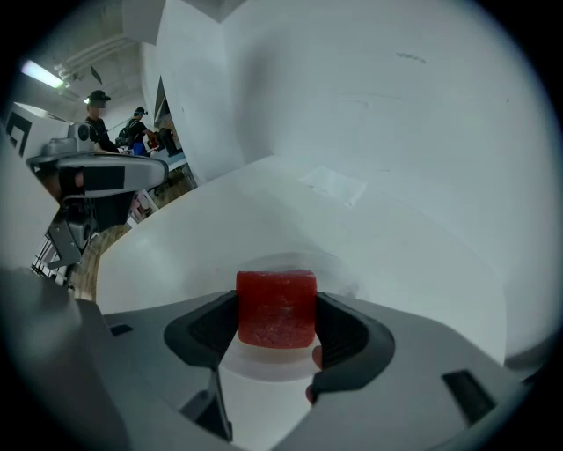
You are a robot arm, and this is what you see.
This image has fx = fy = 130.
### What's the as-the-crow-flies distance from pixel column 184, row 276 to the plate at column 339, row 269? Answer in a sentence.
It's about 21.0 centimeters.

### From this vantage point, how far off is pixel column 255, row 207? Tell me briefly.
Close to 24.5 centimeters.

